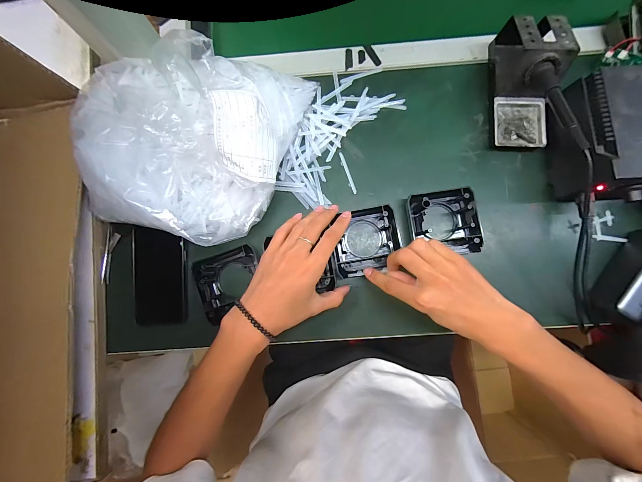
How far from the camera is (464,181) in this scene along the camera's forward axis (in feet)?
1.296

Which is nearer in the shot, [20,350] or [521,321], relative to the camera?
[521,321]

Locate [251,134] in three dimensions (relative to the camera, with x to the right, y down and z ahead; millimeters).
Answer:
(-74, -115, 296)

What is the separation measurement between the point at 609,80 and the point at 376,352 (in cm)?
50.7

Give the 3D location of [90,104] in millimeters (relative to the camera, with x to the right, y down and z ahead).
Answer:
(-270, -159, 321)

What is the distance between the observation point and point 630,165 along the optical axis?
306 mm

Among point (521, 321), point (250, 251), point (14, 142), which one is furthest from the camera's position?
point (14, 142)

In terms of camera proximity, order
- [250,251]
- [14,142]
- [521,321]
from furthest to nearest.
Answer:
[14,142], [250,251], [521,321]

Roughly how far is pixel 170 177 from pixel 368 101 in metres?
0.296

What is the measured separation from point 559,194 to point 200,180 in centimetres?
48.5

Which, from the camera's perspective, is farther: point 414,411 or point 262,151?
point 414,411

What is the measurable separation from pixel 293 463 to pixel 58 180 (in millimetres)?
587

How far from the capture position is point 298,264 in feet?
1.010

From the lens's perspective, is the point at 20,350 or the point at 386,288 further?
the point at 20,350

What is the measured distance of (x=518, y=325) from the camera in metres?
0.282

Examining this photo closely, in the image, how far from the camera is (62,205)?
482 millimetres

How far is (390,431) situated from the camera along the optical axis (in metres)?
0.352

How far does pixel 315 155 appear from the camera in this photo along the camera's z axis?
0.399m

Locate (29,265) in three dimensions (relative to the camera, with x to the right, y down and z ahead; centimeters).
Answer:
(-44.0, 3.6, 41.5)

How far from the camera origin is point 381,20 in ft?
1.729

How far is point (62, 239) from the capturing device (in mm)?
474

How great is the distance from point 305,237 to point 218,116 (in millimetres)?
154

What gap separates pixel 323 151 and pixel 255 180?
13.9cm
